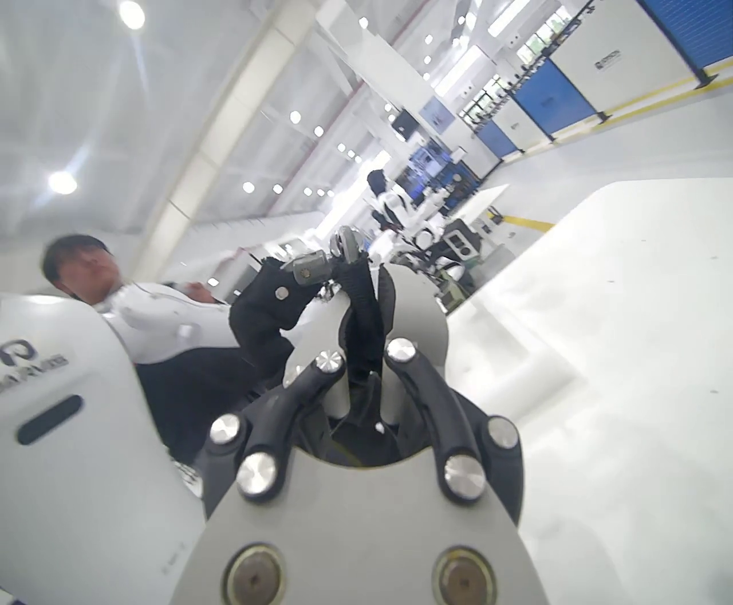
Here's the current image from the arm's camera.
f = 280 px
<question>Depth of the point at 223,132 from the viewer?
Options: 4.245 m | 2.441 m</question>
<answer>4.245 m</answer>
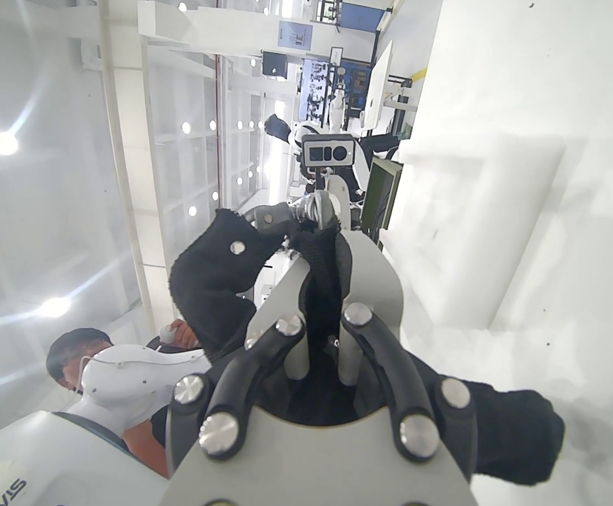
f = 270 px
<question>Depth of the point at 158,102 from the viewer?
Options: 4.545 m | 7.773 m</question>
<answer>4.545 m</answer>
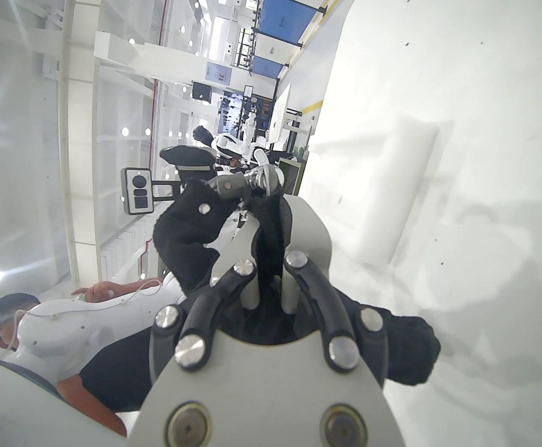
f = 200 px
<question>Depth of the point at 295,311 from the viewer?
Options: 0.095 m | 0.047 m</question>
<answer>0.095 m</answer>
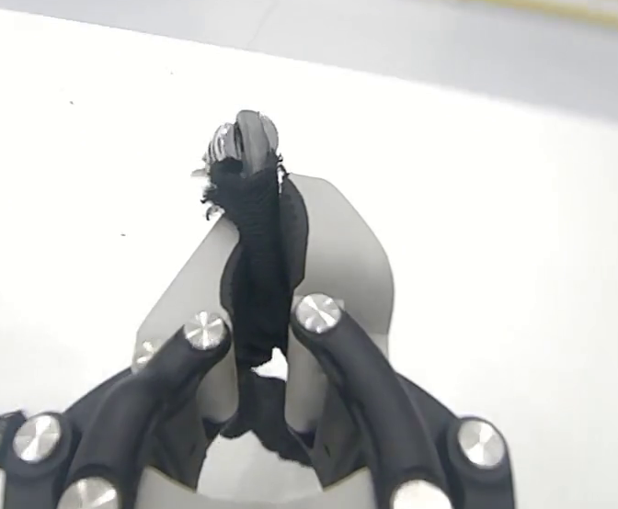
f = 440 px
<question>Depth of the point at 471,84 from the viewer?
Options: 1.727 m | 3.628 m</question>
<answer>1.727 m</answer>
